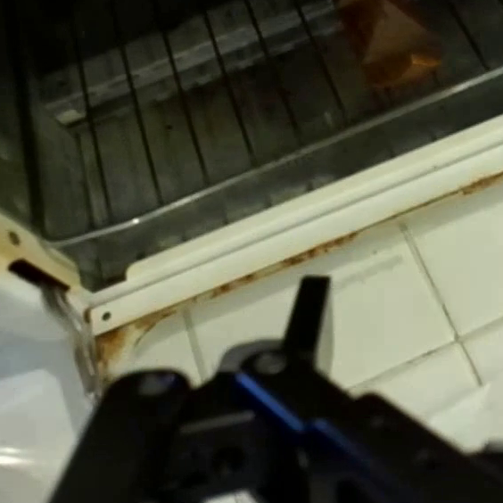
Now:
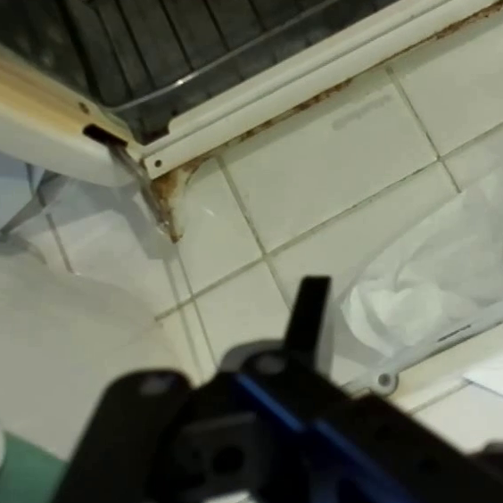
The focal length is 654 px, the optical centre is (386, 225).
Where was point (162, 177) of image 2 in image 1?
[108, 334]
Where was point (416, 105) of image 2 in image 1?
[433, 272]
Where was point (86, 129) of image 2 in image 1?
[14, 265]
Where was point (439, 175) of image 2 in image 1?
[456, 360]
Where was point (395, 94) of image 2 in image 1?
[408, 255]
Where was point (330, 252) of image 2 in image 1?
hidden
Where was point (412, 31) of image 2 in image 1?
[434, 184]
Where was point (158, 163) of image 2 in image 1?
[106, 316]
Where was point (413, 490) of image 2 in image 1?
on the gripper
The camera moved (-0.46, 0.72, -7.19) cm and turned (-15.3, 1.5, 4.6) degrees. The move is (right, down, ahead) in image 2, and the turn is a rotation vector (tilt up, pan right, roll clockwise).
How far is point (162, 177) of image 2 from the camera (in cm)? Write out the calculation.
Same point in image 1: (108, 334)
Lens distortion: small
With the camera's turn undone = (108, 334) rotated by (15.3, -1.5, -4.6) degrees = (94, 181)
Shift in x = 94 - 162 = -68 px
Pixels from centre = 94 - 386 = -292 px
Depth = (focal length × move right - pixels from centre × move ahead) / shift = (654 × (-0.46) - (-292) × (-7.19)) / (-68) = (-300.84 - 2099.48) / (-68) = -2400.32 / (-68) = 35.3 cm
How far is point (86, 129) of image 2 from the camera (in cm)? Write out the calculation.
Same point in image 1: (14, 265)
Lens distortion: small
With the camera's turn undone = (14, 265) rotated by (15.3, -1.5, -4.6) degrees = (-17, 120)
Shift in x = -17 - 86 = -103 px
Pixels from centre = -17 - 386 = -403 px
Depth = (focal length × move right - pixels from centre × move ahead) / shift = (654 × (-0.46) - (-403) × (-7.19)) / (-103) = (-300.84 - 2897.57) / (-103) = -3198.41 / (-103) = 31.1 cm
